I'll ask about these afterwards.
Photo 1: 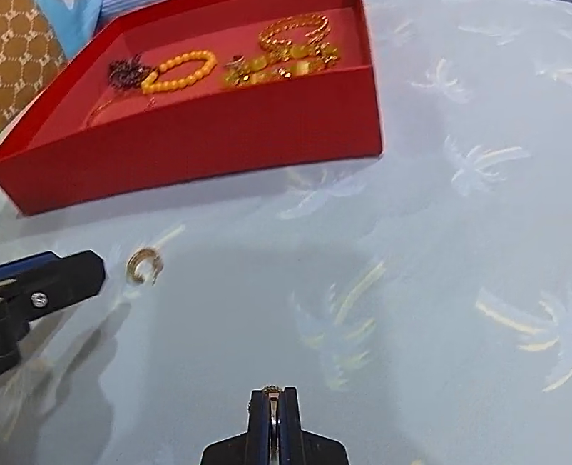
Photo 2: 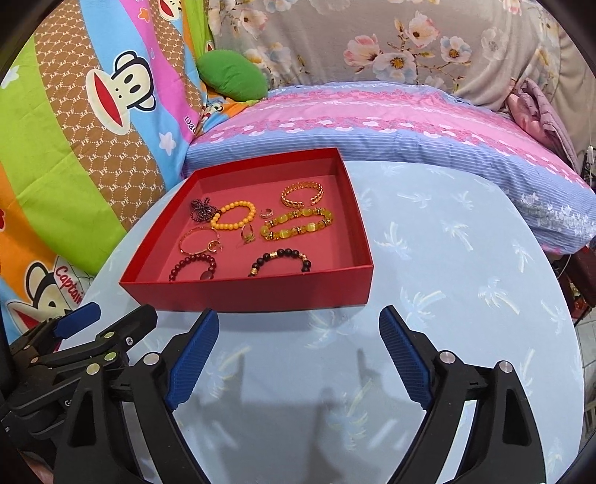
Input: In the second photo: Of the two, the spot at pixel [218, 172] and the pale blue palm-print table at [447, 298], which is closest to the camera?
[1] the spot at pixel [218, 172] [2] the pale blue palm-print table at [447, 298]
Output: [2] the pale blue palm-print table at [447, 298]
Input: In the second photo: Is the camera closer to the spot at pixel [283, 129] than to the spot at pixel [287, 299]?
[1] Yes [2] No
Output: [2] No
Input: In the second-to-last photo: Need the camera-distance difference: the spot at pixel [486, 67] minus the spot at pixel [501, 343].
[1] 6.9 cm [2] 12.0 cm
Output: [2] 12.0 cm
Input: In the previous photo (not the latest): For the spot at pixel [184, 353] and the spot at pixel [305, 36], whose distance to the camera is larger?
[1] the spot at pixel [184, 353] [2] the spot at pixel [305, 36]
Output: [2] the spot at pixel [305, 36]
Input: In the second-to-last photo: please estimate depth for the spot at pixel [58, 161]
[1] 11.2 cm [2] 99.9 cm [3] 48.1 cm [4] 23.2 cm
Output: [4] 23.2 cm
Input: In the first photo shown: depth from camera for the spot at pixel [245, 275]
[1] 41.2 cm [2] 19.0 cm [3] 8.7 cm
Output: [2] 19.0 cm
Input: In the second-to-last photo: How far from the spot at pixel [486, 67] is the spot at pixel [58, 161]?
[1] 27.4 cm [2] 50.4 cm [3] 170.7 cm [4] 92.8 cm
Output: [1] 27.4 cm
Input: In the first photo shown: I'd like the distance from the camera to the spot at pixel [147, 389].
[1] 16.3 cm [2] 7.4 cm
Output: [1] 16.3 cm
